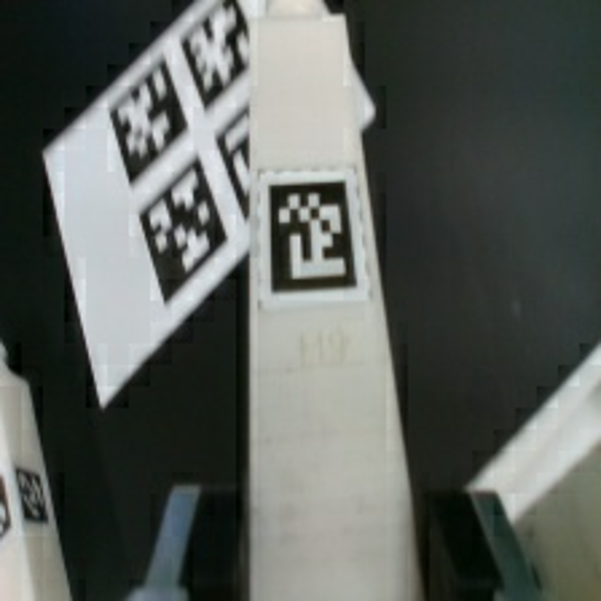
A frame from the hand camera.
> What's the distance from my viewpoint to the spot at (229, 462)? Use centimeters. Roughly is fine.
25 centimeters, roughly.
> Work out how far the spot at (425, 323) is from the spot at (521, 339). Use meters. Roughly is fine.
Approximately 0.05 meters.
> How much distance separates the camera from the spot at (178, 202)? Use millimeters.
About 292 millimeters.
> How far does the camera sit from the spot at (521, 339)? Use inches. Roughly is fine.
The spot at (521, 339) sits about 10 inches away.
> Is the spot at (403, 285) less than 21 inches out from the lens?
Yep
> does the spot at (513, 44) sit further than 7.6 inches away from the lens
Yep
